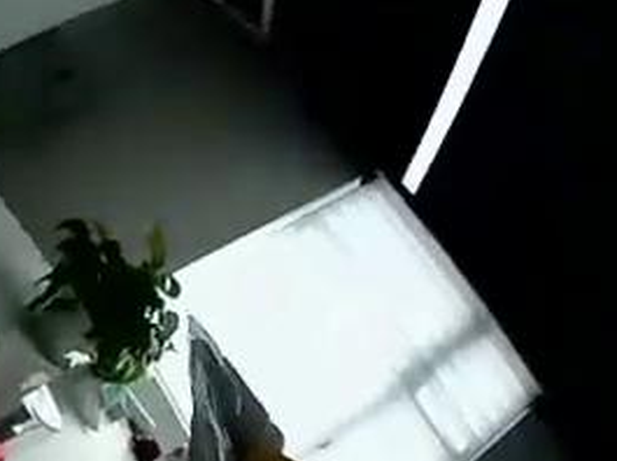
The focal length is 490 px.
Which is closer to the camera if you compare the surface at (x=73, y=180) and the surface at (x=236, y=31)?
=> the surface at (x=73, y=180)
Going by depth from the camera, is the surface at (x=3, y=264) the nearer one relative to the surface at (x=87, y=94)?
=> yes
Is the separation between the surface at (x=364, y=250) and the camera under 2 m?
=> no
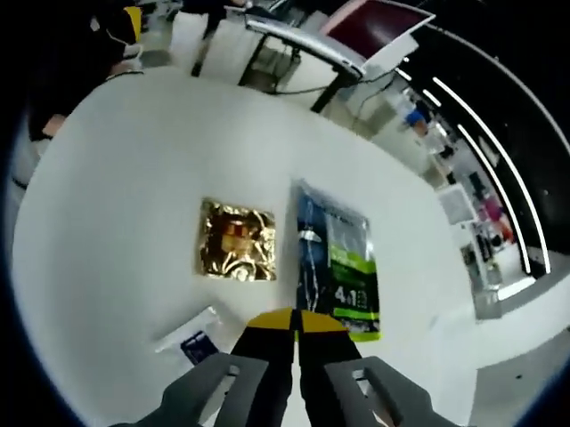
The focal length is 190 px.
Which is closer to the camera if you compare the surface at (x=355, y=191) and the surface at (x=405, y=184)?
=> the surface at (x=355, y=191)
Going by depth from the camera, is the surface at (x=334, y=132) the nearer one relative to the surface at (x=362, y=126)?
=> yes
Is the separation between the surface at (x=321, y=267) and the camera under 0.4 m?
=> yes
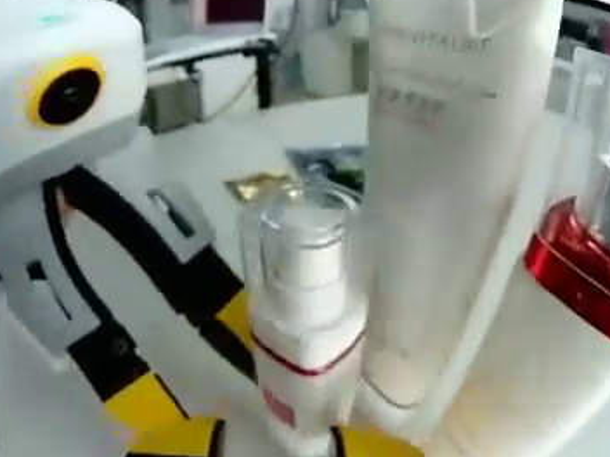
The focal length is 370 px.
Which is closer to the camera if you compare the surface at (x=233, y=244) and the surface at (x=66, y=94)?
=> the surface at (x=66, y=94)
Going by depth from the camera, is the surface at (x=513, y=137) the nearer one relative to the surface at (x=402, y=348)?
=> yes
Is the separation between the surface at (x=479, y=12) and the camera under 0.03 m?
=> no
